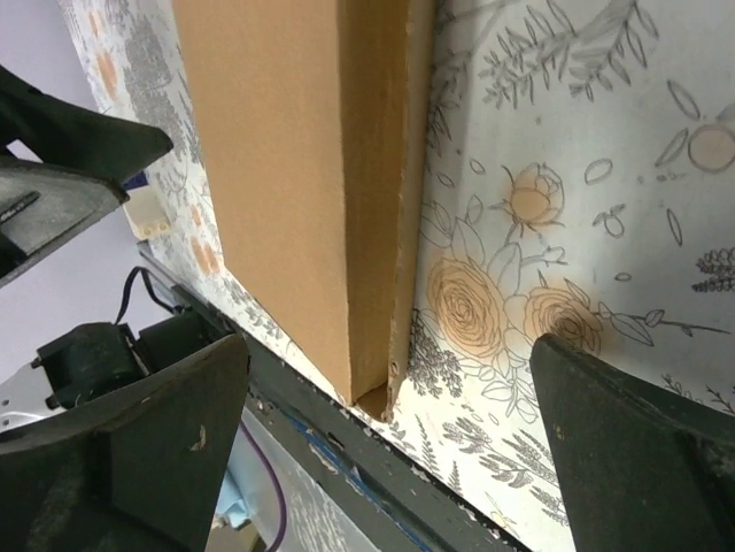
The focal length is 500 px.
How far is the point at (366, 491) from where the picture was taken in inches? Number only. 13.0
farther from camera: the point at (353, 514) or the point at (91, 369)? point at (91, 369)
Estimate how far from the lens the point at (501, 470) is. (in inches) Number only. 7.8
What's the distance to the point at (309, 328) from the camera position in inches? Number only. 8.5
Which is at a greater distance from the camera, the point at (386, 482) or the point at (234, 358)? point at (386, 482)
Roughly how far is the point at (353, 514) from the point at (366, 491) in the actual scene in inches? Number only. 2.3
